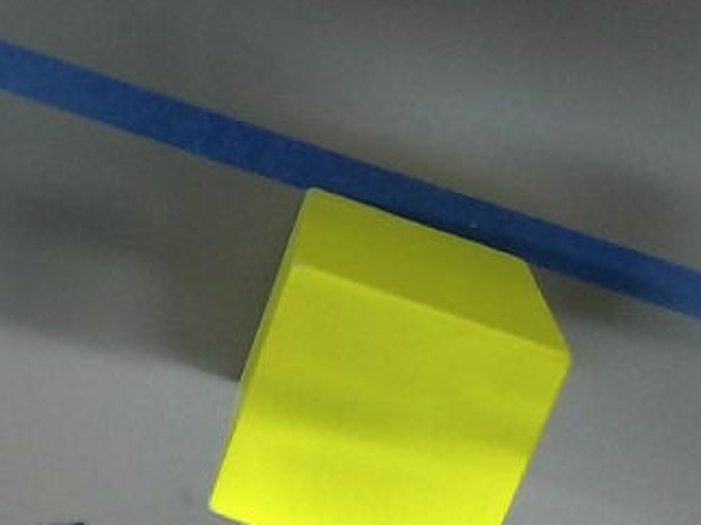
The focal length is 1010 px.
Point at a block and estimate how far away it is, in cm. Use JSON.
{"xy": [409, 359], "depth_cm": 16.6}
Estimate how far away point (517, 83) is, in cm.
20.4
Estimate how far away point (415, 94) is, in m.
0.206
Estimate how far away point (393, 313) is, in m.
0.165
